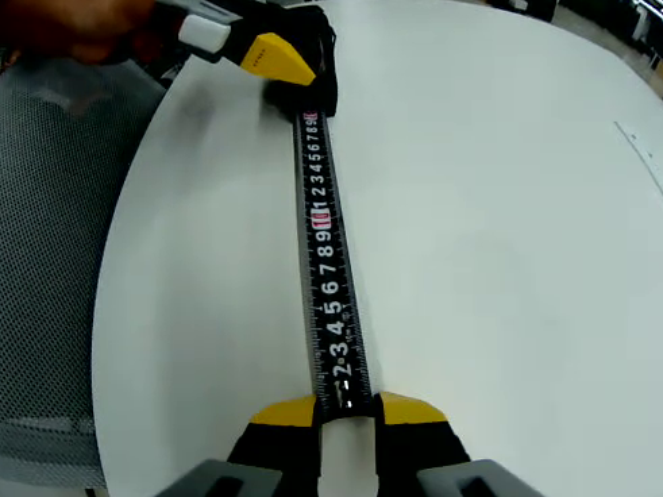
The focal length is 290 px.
What's the depth to the blade at [326, 278] in centimetres?
Answer: 13.1
In this photo, does point [199, 137] lie less than 35 centimeters from the point the shot was taken from?
Answer: Yes.
Report the depth value at point [219, 141]. In centimetres, please.
Answer: 21.9
Is point [158, 328] less than 6.1 centimeters from the camera?
Answer: No.
i need the depth for point [349, 16]
In centimetres, please.
Answer: 34.4
What's the depth of point [459, 91] in this frame in centimetres?
Answer: 22.3
